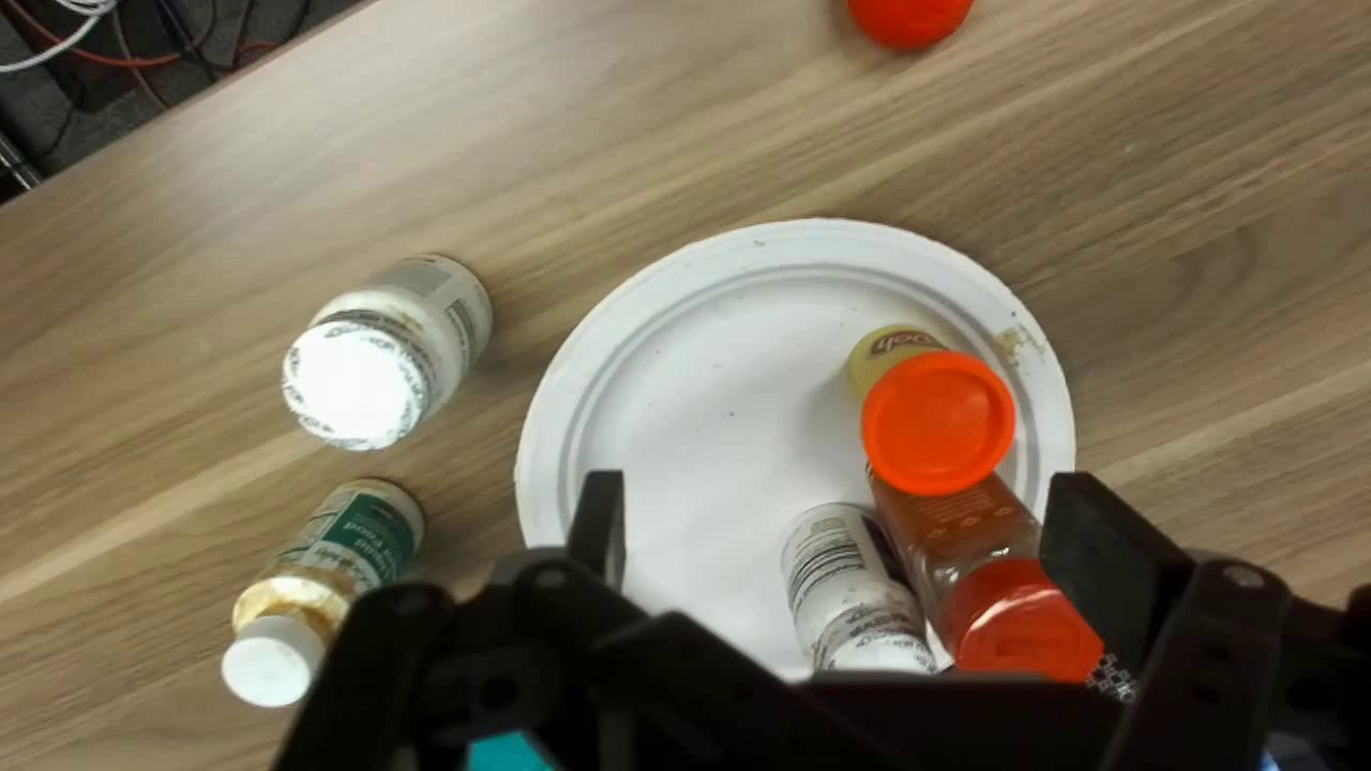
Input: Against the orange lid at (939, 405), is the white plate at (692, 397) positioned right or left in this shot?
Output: Left
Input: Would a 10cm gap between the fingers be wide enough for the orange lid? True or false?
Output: True
